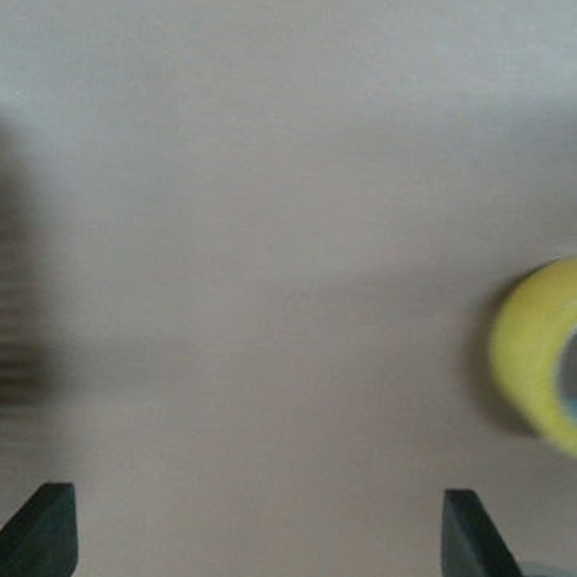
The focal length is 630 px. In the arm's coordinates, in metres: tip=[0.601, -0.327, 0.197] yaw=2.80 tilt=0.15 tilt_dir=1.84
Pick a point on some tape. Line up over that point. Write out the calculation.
Tape: pixel (536, 346)
Spot straight below the gripper: (250, 323)
Error right in the image ≈ 0.149 m
Error up in the image ≈ -0.007 m
Image right, in the arm's axes = (cos(yaw), sin(yaw)) = (cos(2.80), sin(2.80)) = (-0.942, 0.335)
Image up, in the arm's axes = (-sin(yaw), cos(yaw)) = (-0.335, -0.942)
Move = error right · image right + error up · image up = 0.149 · (-0.942, 0.335) + (-0.007) · (-0.335, -0.942) = (-0.138, 0.057) m
Target = tip + move = (0.601, -0.327) + (-0.138, 0.057) = (0.463, -0.270) m
Distance to move = √((-0.138)² + 0.057²) = 0.149 m
Lined up to begin with (within 0.02 m)? 0.149 ≥ 0.02, so no
